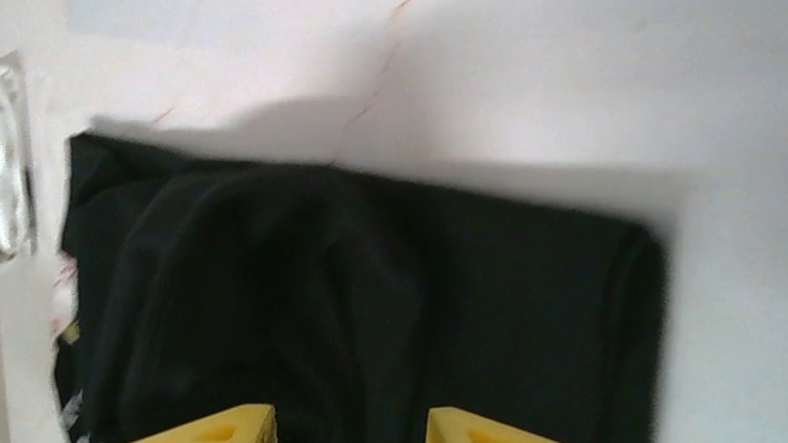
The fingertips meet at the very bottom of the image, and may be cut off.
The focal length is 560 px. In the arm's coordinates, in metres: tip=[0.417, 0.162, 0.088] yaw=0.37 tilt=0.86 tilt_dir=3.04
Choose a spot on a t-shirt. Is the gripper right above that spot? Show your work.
T-shirt: at (362, 289)
Where the gripper would land: (547, 342)
Offset right in the image ≈ -0.053 m
Offset up in the image ≈ 0.008 m
Image right, in the arm's axes = (cos(yaw), sin(yaw)) = (cos(0.37), sin(0.37)) = (0.932, 0.362)
Image up, in the arm's axes = (-sin(yaw), cos(yaw)) = (-0.362, 0.932)
Move = offset right × image right + offset up × image up = -0.053 × (0.932, 0.362) + 0.008 × (-0.362, 0.932) = (-0.052, -0.012) m
Target = tip + move = (0.417, 0.162) + (-0.052, -0.012) = (0.365, 0.150) m
Length of the move = √((-0.052)² + (-0.012)²) = 0.053 m
Lined up (within 0.02 m)? 0.053 ≥ 0.02, so no
